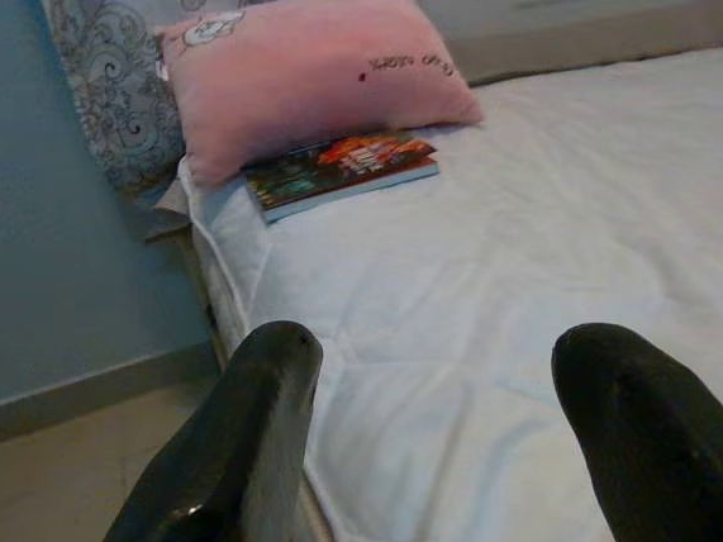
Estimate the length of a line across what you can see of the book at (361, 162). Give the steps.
True size ≈ 20.2 cm
Edges: (254, 194), (427, 143)
Size in pixels = √((427 - 254)² + (194 - 143)²) = 180 px
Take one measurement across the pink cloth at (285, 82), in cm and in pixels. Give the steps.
True size ≈ 34.6 cm
Edges: (178, 108), (443, 44)
Size in pixels = √((443 - 178)² + (108 - 44)²) = 273 px
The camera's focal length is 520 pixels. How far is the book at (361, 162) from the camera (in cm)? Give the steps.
Depth = focal length · true size / size in pixels = 520 · 20.2 / 180 = 58.4 cm
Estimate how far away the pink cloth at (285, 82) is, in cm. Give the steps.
Depth = focal length · true size / size in pixels = 520 · 34.6 / 273 = 65.9 cm
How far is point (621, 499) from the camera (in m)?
0.081
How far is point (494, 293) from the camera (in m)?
0.386
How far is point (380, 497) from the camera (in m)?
0.280
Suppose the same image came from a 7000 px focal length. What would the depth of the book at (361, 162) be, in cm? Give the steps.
Depth = focal length · true size / size in pixels = 7000 · 20.2 / 180 = 785.6 cm
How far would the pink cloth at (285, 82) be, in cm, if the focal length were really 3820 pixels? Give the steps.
Depth = focal length · true size / size in pixels = 3820 · 34.6 / 273 = 484.1 cm
